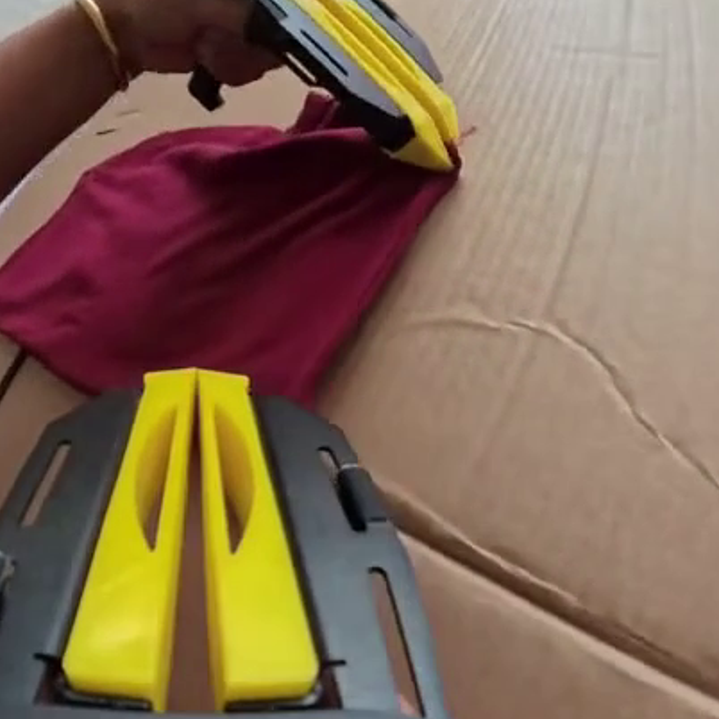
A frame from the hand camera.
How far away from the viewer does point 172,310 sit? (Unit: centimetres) Around 48 cm
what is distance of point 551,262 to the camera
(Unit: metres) Around 0.36 m
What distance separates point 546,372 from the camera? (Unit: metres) Around 0.32 m
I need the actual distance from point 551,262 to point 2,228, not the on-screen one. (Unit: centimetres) Around 121 cm
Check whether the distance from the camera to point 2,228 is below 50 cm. No
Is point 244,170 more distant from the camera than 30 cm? Yes
